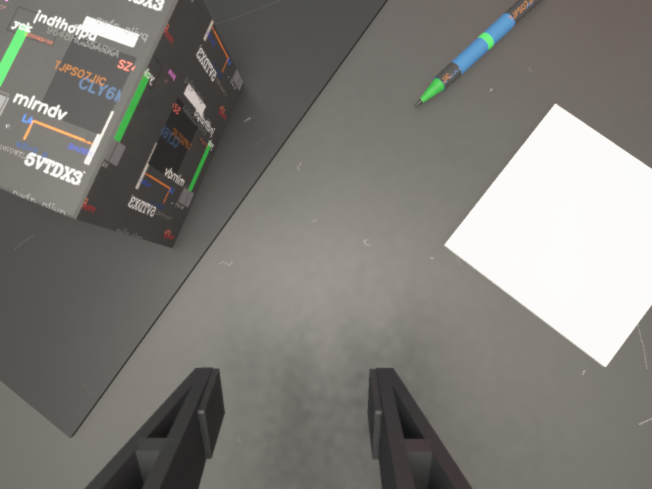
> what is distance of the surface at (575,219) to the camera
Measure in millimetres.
199 mm
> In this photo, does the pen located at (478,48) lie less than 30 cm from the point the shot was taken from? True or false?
true
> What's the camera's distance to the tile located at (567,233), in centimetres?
19.8 cm
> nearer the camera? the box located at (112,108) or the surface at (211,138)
the box located at (112,108)
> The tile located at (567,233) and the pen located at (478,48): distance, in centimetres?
9.8 cm
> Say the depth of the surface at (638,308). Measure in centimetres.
19.2 cm
